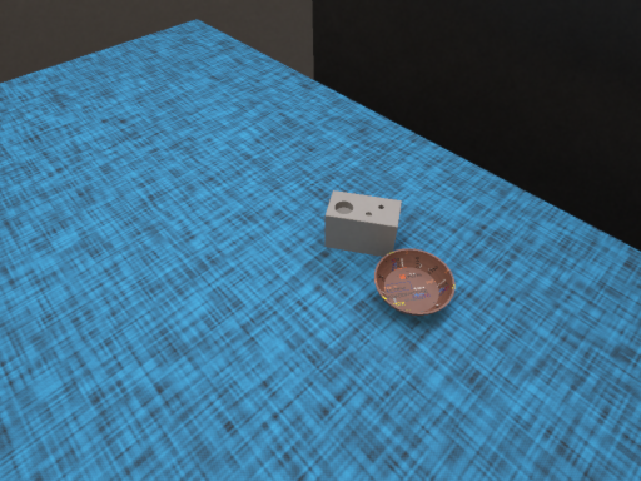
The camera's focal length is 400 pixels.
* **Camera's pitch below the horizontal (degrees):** 49
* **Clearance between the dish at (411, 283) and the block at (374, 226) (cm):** 0.6
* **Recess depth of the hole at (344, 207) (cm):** 0.9
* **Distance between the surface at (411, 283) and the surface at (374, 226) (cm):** 6.5
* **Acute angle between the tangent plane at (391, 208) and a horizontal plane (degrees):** 0
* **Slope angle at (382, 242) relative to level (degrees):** 90
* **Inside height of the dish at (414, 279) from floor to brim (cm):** 1.6
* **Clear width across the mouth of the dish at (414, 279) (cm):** 6.9
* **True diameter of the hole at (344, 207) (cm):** 1.8
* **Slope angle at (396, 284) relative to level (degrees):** 0
